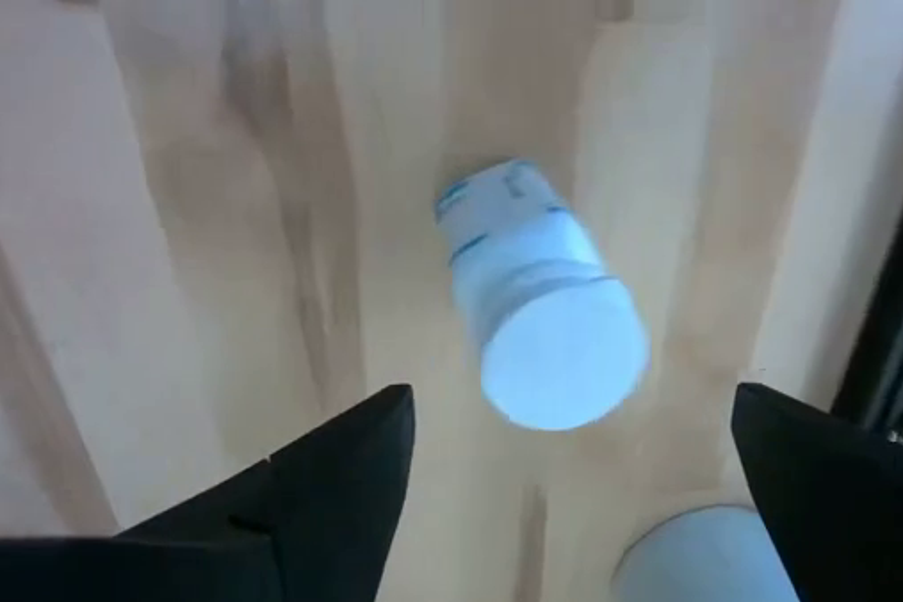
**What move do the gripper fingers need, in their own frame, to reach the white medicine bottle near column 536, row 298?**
1.0 cm left, 1.8 cm up, 1.8 cm forward

